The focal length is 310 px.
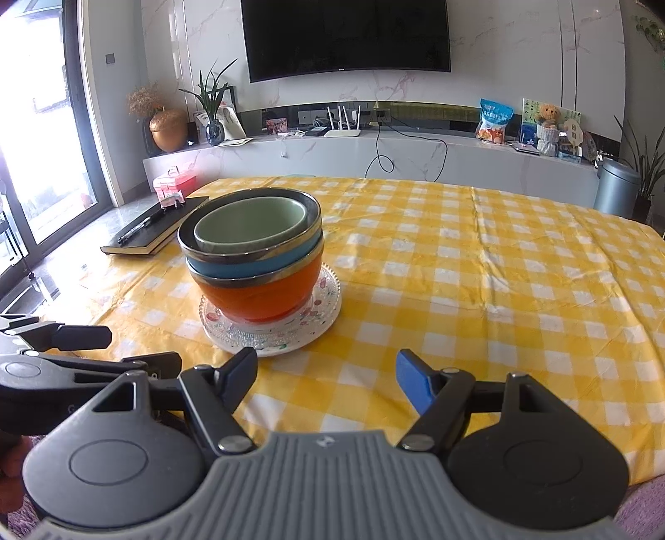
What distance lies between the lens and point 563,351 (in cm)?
23.0

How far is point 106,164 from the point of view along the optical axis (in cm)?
184.1

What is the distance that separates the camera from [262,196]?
284mm

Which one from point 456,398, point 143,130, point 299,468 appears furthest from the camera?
point 143,130

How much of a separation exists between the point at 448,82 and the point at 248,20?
1225mm

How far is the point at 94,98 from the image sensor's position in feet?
5.015

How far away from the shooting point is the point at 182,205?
1.798 ft

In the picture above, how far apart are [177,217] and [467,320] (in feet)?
1.596

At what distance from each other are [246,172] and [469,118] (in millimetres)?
1365

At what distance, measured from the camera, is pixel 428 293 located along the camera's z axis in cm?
31.9

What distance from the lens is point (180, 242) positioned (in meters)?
0.226

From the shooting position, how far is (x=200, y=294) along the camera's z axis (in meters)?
0.348

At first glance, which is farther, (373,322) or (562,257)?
(562,257)

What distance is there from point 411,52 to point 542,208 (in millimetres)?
1278

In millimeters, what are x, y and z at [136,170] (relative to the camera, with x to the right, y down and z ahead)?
(-1578, -900, 2102)

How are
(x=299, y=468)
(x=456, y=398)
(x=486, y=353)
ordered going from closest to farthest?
(x=299, y=468)
(x=456, y=398)
(x=486, y=353)

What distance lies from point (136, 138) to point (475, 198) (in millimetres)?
2574

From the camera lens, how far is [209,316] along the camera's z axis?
292 mm

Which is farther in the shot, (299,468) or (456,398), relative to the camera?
(456,398)

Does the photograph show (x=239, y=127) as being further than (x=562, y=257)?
Yes

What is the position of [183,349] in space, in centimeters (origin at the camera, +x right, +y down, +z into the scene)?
(-14.1, 6.8, 27.8)

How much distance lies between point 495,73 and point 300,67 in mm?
1088

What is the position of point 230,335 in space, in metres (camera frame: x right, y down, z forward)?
(-0.090, 0.051, 0.275)
